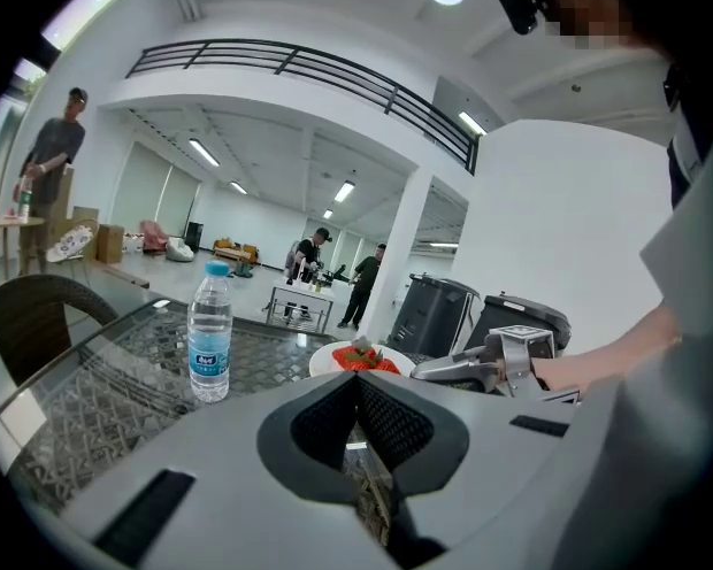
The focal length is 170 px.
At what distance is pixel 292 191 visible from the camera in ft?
14.475

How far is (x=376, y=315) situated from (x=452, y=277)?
114.8cm

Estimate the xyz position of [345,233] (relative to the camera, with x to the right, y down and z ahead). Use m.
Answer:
(-0.330, -1.567, 5.173)

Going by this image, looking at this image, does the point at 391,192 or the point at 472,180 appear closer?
the point at 472,180

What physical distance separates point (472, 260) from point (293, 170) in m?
3.719

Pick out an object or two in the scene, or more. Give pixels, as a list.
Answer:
- plate [322,361]

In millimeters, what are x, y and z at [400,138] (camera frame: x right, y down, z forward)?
(505, -1661, 1599)

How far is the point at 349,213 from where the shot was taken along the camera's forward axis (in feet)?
15.780

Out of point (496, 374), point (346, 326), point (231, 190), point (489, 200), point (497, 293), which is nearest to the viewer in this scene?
point (496, 374)

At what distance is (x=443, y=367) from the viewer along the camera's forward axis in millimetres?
179

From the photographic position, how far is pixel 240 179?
400.6cm

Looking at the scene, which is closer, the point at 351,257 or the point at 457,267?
the point at 457,267

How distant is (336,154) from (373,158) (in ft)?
2.019

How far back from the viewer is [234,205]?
14.537 ft

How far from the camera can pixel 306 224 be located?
5.144 metres

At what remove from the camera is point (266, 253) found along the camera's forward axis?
5.012 metres

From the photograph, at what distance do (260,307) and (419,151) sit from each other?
321.6 cm

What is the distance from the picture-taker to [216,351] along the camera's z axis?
180 millimetres
